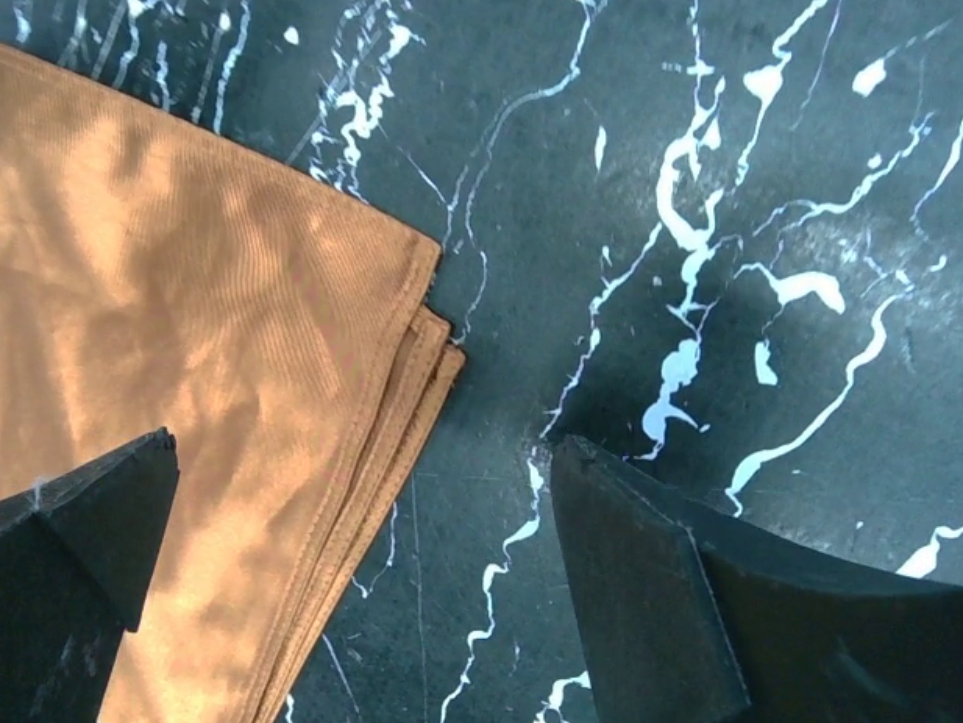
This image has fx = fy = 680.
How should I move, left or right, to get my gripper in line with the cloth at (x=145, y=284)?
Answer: The cloth lies to the gripper's left.
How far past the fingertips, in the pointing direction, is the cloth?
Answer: Only counting the approach direction, the cloth is forward of the fingertip plane by 10.4 cm.
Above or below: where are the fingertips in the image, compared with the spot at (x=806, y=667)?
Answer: The fingertips appear above the spot at (x=806, y=667) in the image.
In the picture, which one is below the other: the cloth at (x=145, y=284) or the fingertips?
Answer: In the picture, the fingertips are below the cloth at (x=145, y=284).
